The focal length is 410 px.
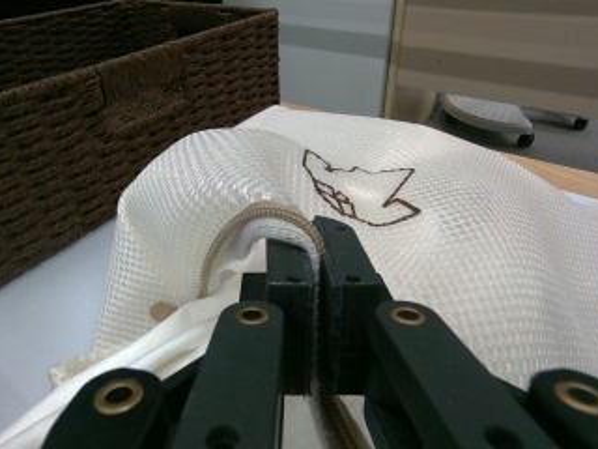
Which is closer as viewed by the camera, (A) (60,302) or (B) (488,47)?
(A) (60,302)

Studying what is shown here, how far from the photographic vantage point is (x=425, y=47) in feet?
4.397

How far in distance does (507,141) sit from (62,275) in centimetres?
183.9

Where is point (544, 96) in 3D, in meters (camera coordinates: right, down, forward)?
(0.727, -0.380, 1.249)

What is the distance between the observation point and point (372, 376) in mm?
77

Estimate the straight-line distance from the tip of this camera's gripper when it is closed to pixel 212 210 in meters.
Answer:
0.038

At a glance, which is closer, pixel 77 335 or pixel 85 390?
pixel 85 390

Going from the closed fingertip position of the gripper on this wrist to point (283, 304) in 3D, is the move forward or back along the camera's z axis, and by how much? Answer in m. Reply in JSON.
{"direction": "back", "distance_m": 0.033}

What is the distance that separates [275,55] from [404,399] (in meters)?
0.442

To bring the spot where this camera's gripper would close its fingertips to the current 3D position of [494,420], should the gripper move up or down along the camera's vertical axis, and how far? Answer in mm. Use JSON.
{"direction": "down", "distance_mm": 17}

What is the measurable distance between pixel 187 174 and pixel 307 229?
75mm

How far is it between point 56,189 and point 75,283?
69mm

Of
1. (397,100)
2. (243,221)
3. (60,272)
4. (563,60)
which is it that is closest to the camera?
(243,221)

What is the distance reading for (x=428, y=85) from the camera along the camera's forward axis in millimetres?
1398

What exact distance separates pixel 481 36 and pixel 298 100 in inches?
27.35

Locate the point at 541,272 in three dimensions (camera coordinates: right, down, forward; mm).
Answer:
(108, 21, 189)

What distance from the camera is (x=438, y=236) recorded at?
7.59 inches

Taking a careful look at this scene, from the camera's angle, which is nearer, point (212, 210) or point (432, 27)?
point (212, 210)

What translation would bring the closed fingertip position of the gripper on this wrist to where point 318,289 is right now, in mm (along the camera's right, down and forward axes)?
(3, 8, -22)

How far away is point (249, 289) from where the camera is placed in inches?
3.65

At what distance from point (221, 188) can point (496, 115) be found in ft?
6.193

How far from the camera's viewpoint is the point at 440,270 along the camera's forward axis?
18.0 cm

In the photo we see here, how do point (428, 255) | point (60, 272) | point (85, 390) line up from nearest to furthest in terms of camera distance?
1. point (85, 390)
2. point (428, 255)
3. point (60, 272)

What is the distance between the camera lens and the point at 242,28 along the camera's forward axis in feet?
1.275

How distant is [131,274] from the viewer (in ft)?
0.574

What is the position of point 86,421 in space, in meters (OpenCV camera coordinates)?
(-0.027, 0.025, 0.049)

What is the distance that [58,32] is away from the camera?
475 mm
